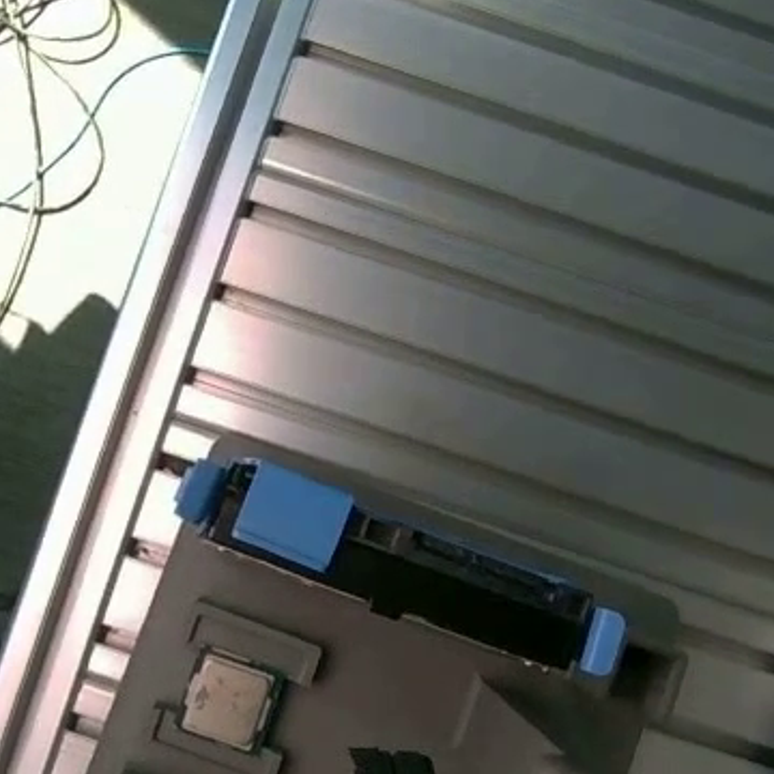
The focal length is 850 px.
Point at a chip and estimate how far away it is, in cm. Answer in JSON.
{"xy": [224, 697], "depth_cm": 35.0}
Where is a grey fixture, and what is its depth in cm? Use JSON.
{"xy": [400, 689], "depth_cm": 36.4}
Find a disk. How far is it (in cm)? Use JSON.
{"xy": [400, 572], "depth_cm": 22.0}
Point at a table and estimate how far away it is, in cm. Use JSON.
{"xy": [615, 259], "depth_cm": 38.5}
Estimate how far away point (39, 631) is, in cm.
36.8
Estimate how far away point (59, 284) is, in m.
1.221
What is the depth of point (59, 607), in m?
0.374
